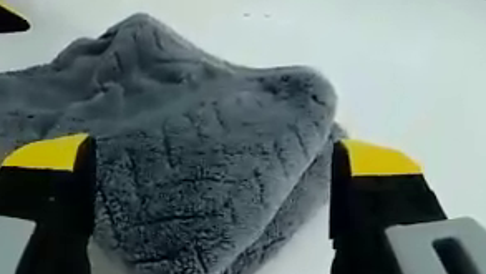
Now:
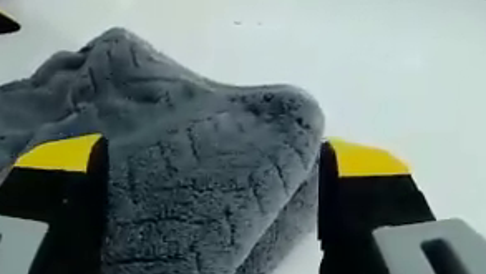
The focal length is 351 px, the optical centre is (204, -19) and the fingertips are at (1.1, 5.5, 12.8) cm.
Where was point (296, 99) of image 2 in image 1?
[311, 78]
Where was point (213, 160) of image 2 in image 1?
[239, 129]
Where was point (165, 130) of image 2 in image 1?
[191, 104]
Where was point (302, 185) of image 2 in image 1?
[319, 156]
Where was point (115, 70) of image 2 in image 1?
[140, 52]
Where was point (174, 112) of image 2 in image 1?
[198, 90]
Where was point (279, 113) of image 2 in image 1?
[296, 91]
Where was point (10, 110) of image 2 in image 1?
[36, 91]
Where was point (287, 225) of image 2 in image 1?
[306, 192]
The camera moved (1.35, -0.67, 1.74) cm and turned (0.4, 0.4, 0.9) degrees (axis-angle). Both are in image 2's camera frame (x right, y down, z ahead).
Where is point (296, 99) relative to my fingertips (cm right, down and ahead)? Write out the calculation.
Match in image 1: (311, 78)
Lens distortion: too large to triangulate
Depth ≈ 18.7 cm
Right of the camera ≈ 5.3 cm
Down from the camera ≈ 6.7 cm
Offset = (right, down, depth) − fingertips = (5.3, 6.7, 18.7) − (1.1, 5.5, 12.8) = (4.2, 1.2, 5.9) cm
Between the fingers? no
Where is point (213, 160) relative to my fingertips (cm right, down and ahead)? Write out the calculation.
Match in image 1: (239, 129)
Lens distortion: too large to triangulate
Depth ≈ 14.4 cm
Right of the camera ≈ 0.4 cm
Down from the camera ≈ 8.1 cm
Offset = (right, down, depth) − fingertips = (0.4, 8.1, 14.4) − (1.1, 5.5, 12.8) = (-0.7, 2.6, 1.6) cm
Between the fingers? no
